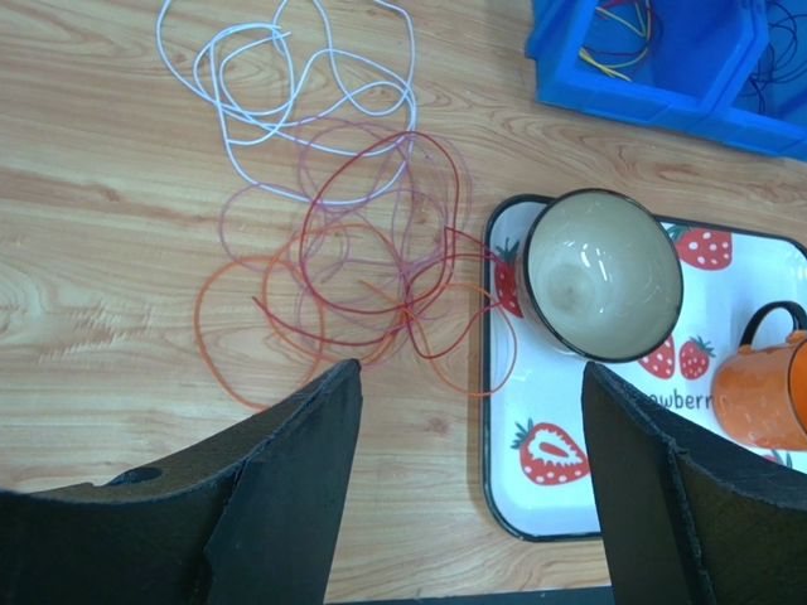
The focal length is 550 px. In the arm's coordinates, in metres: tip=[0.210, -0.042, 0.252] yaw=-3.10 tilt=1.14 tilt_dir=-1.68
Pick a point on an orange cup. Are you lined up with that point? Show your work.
Orange cup: pixel (767, 409)
Going straight down, the gripper lands at: (360, 414)
Offset right in the picture ≈ 0.303 m
Offset up in the picture ≈ 0.008 m
Picture right, in the arm's axes = (cos(yaw), sin(yaw)) = (cos(-3.10), sin(-3.10)) = (-0.999, -0.042)
Picture up, in the arm's axes = (-sin(yaw), cos(yaw)) = (0.042, -0.999)
Move = offset right · picture right + offset up · picture up = 0.303 · (-0.999, -0.042) + 0.008 · (0.042, -0.999) = (-0.302, -0.021) m
Target = tip + move = (0.210, -0.042) + (-0.302, -0.021) = (-0.092, -0.063) m
Length of the move = √((-0.302)² + (-0.021)²) = 0.303 m
Lined up (within 0.02 m)? 0.303 ≥ 0.02, so no
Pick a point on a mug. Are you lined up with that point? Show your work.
Mug: pixel (599, 271)
Going straight down, the gripper lands at: (360, 414)
Offset right in the picture ≈ 0.183 m
Offset up in the picture ≈ 0.118 m
Picture right, in the arm's axes = (cos(yaw), sin(yaw)) = (cos(-3.10), sin(-3.10)) = (-0.999, -0.042)
Picture up, in the arm's axes = (-sin(yaw), cos(yaw)) = (0.042, -0.999)
Move = offset right · picture right + offset up · picture up = 0.183 · (-0.999, -0.042) + 0.118 · (0.042, -0.999) = (-0.178, -0.126) m
Target = tip + move = (0.210, -0.042) + (-0.178, -0.126) = (0.032, -0.168) m
Length of the move = √((-0.178)² + (-0.126)²) = 0.218 m
Lined up (within 0.02 m)? 0.218 ≥ 0.02, so no
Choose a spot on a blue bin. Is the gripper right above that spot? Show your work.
Blue bin: pixel (706, 44)
Going straight down, the gripper lands at: (360, 414)
Offset right in the picture ≈ 0.264 m
Offset up in the picture ≈ 0.315 m
Picture right, in the arm's axes = (cos(yaw), sin(yaw)) = (cos(-3.10), sin(-3.10)) = (-0.999, -0.042)
Picture up, in the arm's axes = (-sin(yaw), cos(yaw)) = (0.042, -0.999)
Move = offset right · picture right + offset up · picture up = 0.264 · (-0.999, -0.042) + 0.315 · (0.042, -0.999) = (-0.251, -0.326) m
Target = tip + move = (0.210, -0.042) + (-0.251, -0.326) = (-0.041, -0.368) m
Length of the move = √((-0.251)² + (-0.326)²) = 0.411 m
Lined up (within 0.02 m)? 0.411 ≥ 0.02, so no
